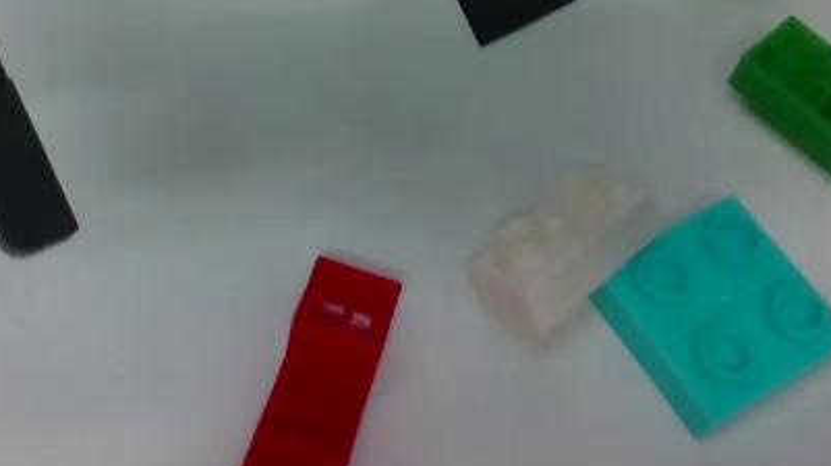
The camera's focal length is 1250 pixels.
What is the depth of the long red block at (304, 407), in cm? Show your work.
Real size ≈ 1.5 cm
Edge pixels: (267, 396), (358, 424)
Size in the image = sqrt((358 - 267)^2 + (424 - 396)^2) = 95 px
Depth = focal length * real size / size in the image = 1250 * 1.5 / 95 = 19.7 cm
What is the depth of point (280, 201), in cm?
23.2
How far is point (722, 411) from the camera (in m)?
0.203
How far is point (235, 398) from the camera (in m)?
0.210
